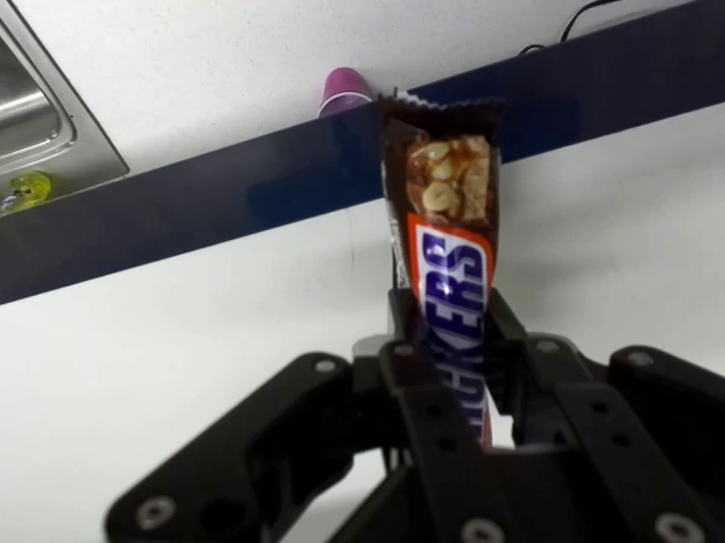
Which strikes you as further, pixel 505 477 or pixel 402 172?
pixel 402 172

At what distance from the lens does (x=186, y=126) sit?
0.888m

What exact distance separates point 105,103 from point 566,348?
0.892m

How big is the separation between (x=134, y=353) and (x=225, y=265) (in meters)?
0.069

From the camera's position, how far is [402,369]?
0.384ft

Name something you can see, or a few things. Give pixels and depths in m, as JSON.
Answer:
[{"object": "brown packet", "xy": [449, 181], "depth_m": 0.142}]

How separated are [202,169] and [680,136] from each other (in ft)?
0.639

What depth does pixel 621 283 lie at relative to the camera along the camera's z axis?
23.6cm

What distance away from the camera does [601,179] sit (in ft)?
0.661

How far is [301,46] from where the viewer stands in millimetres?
812

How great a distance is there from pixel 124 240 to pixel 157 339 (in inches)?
1.82

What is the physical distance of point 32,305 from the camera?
0.739ft

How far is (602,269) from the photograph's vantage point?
0.756 ft

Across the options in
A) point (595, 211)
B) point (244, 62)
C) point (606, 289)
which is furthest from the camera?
point (244, 62)

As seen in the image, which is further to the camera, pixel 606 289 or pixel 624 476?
pixel 606 289

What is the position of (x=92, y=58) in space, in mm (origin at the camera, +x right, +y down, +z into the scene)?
(-397, -314, 796)

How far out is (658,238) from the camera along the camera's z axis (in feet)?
0.726

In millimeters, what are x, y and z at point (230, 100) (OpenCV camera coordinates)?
(-209, -271, 862)
